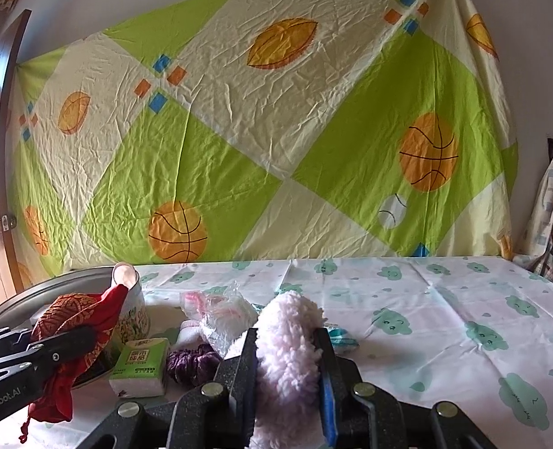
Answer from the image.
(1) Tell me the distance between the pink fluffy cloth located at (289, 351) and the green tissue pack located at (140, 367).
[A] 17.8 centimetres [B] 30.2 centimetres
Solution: A
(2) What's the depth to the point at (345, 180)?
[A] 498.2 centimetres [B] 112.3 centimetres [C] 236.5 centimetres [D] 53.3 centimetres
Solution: D
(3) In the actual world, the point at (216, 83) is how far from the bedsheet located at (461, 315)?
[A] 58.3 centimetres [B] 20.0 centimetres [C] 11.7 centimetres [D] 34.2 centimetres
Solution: A
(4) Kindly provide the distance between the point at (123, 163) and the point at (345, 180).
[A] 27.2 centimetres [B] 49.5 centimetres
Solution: B
